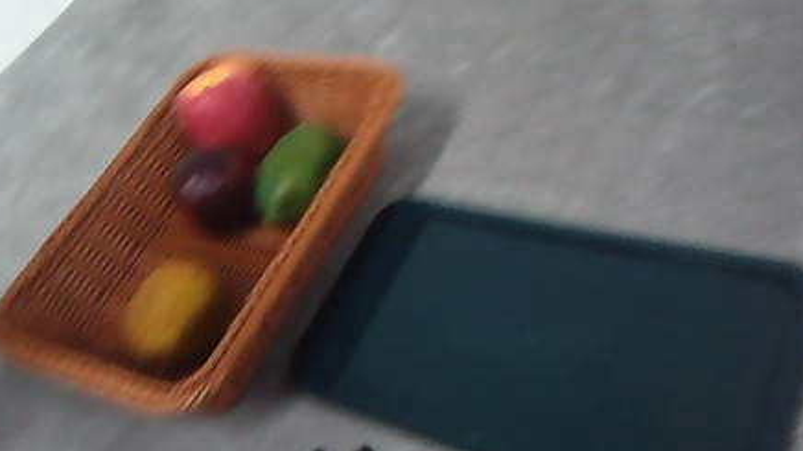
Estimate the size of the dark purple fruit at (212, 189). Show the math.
Real span ≈ 5.5 cm
Endpoints: (212, 150), (212, 231)
Span in pixels = 231 − 150 = 81 px
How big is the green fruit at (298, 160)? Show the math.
Real span ≈ 7.2 cm
Endpoints: (263, 219), (320, 126)
Span in pixels = √((320 − 263)² + (219 − 126)²) = 109 px
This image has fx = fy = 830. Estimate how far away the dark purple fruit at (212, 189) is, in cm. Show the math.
Depth = focal length × real span / span in pixels = 830 × 5.5 / 81 = 56.4 cm
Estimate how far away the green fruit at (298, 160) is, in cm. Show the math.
Depth = focal length × real span / span in pixels = 830 × 7.2 / 109 = 54.8 cm
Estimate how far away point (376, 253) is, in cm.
54.4
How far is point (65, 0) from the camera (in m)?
1.23
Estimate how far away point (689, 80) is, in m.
0.56
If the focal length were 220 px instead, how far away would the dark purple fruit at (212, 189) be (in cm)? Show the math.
Depth = focal length × real span / span in pixels = 220 × 5.5 / 81 = 14.9 cm
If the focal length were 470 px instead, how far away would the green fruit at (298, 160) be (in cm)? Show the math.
Depth = focal length × real span / span in pixels = 470 × 7.2 / 109 = 31.0 cm
